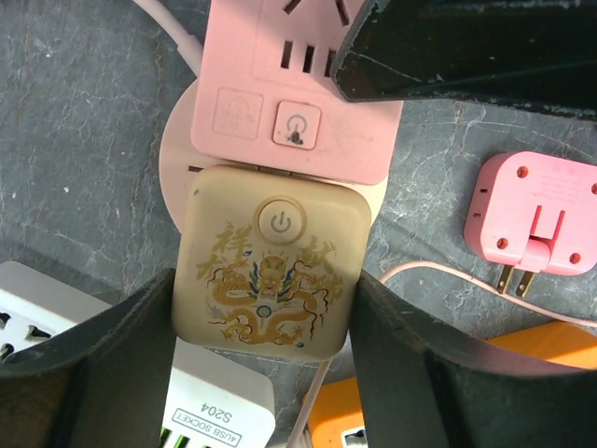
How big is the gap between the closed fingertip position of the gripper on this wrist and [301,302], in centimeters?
2.9

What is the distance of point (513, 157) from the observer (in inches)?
7.93

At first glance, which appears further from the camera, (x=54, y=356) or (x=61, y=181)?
(x=61, y=181)

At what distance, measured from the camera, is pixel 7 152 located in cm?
18.6

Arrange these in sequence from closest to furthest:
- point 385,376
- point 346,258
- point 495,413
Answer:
1. point 495,413
2. point 385,376
3. point 346,258

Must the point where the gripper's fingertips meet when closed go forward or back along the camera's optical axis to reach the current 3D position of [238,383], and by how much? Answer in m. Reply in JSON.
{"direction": "forward", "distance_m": 0.048}

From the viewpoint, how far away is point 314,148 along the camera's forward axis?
0.12 m

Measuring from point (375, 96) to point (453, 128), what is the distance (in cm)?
12.1

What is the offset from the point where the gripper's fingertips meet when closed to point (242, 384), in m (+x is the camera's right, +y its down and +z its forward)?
(-0.015, 0.061, 0.050)

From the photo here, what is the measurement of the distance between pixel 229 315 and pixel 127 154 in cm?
11.5

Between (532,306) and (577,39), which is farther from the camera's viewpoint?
(532,306)

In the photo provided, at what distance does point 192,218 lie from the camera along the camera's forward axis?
0.12 m

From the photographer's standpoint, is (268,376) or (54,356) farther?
(268,376)

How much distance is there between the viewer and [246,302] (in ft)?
0.40

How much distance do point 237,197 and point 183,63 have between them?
10.9 centimetres

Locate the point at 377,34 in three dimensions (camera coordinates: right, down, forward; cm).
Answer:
(1.7, -4.1, 8.9)

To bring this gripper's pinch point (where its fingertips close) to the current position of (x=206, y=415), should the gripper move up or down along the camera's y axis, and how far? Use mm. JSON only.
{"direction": "down", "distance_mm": 71}

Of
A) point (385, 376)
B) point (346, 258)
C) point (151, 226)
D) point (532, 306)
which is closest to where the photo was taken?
point (385, 376)

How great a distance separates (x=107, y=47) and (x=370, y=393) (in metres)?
0.19

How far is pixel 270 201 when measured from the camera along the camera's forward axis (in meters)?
0.12

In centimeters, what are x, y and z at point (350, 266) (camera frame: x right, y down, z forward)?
(1.5, 1.3, 12.4)

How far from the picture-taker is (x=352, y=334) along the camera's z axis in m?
0.14

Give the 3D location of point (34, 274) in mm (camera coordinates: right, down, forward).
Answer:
(-132, 25, 191)

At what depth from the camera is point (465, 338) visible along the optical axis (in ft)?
0.29

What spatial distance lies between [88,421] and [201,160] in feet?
0.39

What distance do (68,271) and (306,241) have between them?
0.473 ft

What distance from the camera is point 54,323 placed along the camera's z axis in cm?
17.1
